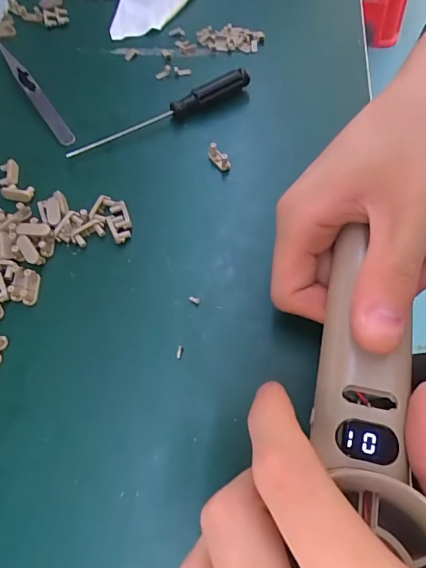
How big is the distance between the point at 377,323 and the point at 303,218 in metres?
0.055

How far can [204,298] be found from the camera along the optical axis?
0.212 meters

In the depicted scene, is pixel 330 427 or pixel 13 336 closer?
pixel 330 427

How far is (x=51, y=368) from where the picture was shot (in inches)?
7.75

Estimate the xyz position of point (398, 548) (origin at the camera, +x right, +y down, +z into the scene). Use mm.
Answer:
(54, 77, 114)

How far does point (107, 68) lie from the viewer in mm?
309

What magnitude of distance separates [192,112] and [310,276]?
0.506ft

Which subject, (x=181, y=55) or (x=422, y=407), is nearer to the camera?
(x=422, y=407)

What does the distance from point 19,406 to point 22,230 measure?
3.74 inches

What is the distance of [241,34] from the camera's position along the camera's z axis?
1.036 ft

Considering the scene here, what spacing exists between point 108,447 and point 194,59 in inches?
10.96

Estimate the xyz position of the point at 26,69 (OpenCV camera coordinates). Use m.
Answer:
(-0.134, -0.155, 0.299)

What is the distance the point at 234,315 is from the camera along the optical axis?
20.8 centimetres

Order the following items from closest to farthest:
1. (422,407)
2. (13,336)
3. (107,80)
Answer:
(422,407)
(13,336)
(107,80)

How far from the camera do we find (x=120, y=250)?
0.752ft

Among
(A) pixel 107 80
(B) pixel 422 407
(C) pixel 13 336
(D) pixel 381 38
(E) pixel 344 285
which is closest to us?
(B) pixel 422 407

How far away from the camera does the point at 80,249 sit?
0.230 metres

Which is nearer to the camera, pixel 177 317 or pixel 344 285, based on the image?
pixel 344 285

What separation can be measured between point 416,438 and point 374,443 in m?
0.014

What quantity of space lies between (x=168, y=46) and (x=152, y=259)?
19.4 cm

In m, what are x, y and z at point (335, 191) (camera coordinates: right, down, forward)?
(0.050, -0.037, 0.164)

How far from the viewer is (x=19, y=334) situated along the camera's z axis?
0.673 feet

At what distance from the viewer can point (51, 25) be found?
0.336 m
